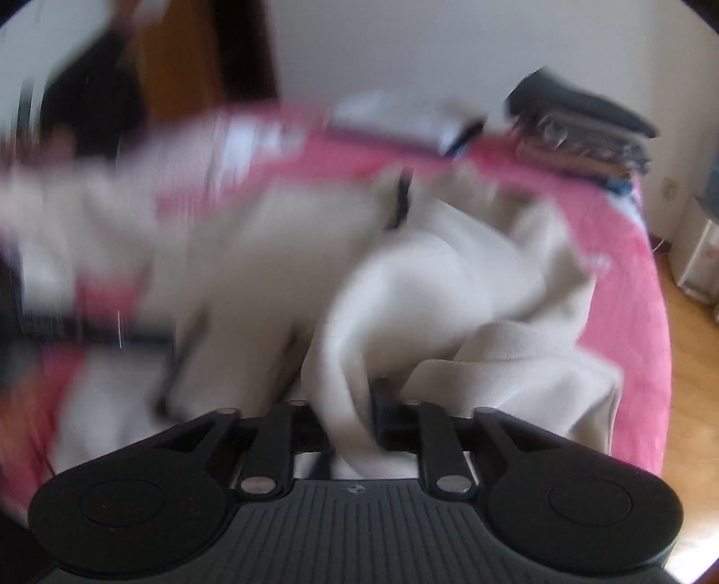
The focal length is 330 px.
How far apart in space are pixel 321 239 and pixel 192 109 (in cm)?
231.3

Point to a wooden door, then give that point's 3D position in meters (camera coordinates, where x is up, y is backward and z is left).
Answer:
(179, 58), at (1.695, -1.568, 1.193)

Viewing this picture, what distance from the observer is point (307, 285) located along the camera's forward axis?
0.326 metres

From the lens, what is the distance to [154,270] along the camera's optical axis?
35.0cm

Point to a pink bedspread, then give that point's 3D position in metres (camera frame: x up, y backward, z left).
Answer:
(628, 287), at (0.024, -0.287, -0.307)

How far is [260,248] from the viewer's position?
375 millimetres

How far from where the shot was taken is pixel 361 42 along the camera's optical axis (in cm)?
129.5

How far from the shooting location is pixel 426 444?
7.1 cm

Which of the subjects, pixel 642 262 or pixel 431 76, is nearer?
pixel 642 262

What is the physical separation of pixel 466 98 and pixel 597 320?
1.420 metres

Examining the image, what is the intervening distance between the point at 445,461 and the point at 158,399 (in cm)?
26.9

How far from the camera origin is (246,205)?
0.420m

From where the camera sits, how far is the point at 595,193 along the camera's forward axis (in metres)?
0.436

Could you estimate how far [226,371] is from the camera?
0.266 meters

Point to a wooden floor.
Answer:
(692, 359)

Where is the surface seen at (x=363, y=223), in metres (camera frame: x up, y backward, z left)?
(0.102, -0.392, -0.009)

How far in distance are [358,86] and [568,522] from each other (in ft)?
6.185

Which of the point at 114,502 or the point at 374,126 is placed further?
the point at 374,126

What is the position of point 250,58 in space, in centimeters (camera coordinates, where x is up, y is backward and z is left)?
(185.2, -188.7, 77.7)

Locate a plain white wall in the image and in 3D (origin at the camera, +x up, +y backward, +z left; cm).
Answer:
(404, 45), at (123.2, -120.8, -22.8)

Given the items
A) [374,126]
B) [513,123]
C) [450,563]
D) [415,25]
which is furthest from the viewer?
[415,25]
